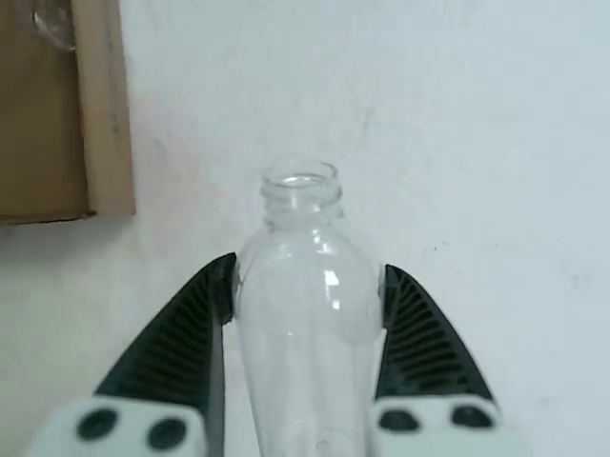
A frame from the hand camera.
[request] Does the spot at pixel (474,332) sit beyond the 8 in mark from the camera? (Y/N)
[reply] Y
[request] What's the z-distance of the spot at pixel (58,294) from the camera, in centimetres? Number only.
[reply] 25.1
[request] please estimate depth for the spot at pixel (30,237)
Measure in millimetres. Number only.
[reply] 251
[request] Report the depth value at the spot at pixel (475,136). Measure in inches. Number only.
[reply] 10.4
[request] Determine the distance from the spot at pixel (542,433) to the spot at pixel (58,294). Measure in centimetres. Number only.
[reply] 30.5
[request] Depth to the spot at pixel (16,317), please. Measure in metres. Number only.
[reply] 0.250
